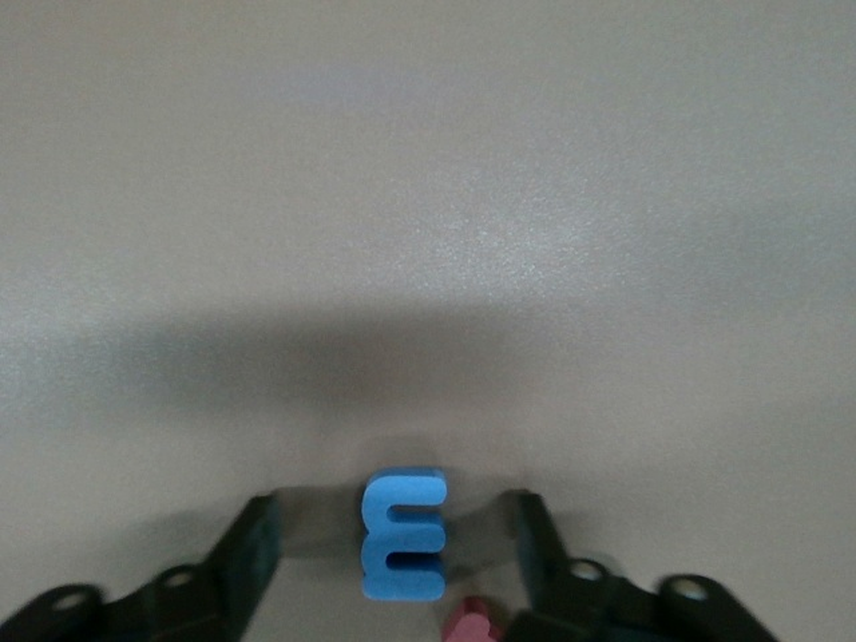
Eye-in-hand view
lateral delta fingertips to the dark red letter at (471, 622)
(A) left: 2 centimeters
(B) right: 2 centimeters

B

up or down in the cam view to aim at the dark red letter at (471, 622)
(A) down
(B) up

A

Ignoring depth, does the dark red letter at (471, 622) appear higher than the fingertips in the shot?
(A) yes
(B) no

B

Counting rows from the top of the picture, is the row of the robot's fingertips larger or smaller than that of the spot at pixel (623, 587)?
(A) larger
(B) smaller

B

